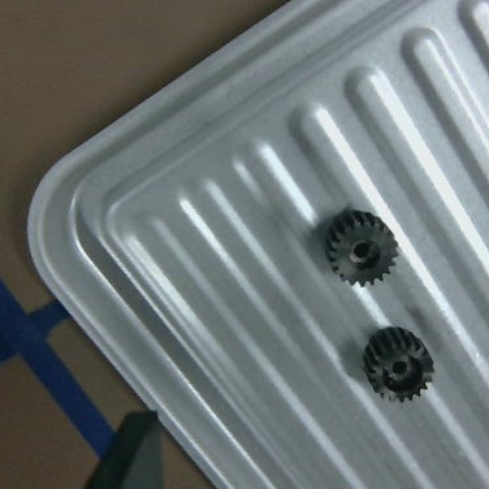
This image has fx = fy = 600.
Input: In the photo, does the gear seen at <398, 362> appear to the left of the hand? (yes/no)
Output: No
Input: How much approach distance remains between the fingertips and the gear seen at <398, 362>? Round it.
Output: ~4 centimetres
